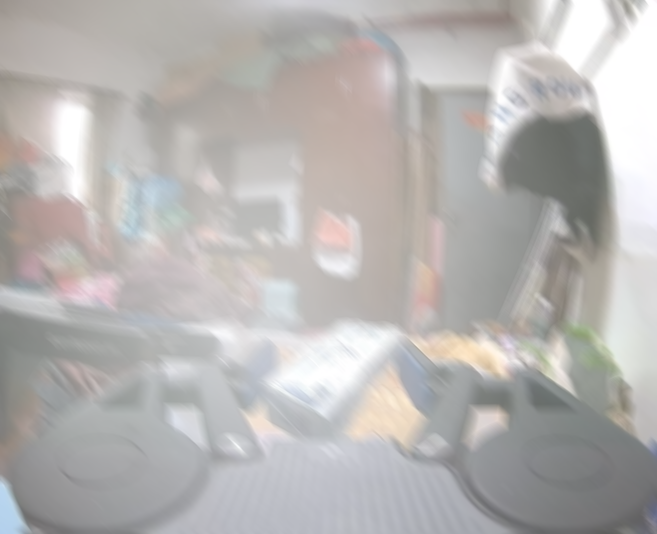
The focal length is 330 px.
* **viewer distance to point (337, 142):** 2.5 m
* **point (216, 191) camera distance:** 3.3 m
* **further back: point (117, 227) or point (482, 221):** point (117, 227)
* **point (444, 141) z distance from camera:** 2.4 m
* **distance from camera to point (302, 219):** 2.7 m
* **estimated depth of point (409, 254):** 2.6 m
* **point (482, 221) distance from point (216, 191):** 2.5 m
